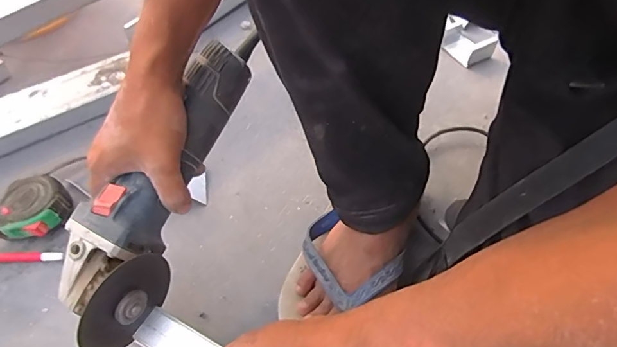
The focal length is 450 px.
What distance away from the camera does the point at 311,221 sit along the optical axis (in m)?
0.54

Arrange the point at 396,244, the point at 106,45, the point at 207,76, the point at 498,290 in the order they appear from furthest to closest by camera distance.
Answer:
1. the point at 106,45
2. the point at 396,244
3. the point at 207,76
4. the point at 498,290

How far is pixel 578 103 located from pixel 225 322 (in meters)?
0.38

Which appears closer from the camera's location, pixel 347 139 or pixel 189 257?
pixel 347 139

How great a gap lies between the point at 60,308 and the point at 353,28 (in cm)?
42.8

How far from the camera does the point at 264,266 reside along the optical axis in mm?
514

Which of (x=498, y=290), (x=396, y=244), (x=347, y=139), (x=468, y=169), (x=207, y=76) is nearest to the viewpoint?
(x=498, y=290)

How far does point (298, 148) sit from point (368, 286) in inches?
9.90

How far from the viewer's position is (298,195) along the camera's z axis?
57.2 centimetres

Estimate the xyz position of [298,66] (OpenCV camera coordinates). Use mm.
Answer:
(-6, -64, 273)

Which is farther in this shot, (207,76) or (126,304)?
(207,76)

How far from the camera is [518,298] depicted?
0.20 metres

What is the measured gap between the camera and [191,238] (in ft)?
1.78

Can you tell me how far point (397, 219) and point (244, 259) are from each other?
0.18 meters

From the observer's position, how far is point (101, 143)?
0.38 m

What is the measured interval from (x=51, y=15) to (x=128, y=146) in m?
0.31

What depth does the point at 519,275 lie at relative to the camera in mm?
204

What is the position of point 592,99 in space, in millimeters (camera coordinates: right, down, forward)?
(210, -54, 332)

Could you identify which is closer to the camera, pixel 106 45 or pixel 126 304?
pixel 126 304

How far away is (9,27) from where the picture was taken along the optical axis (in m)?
0.54

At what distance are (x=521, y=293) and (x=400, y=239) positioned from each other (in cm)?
27.5

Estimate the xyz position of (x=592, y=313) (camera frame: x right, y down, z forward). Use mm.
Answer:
(111, 55, 174)

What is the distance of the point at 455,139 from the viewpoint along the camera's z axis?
0.64 m
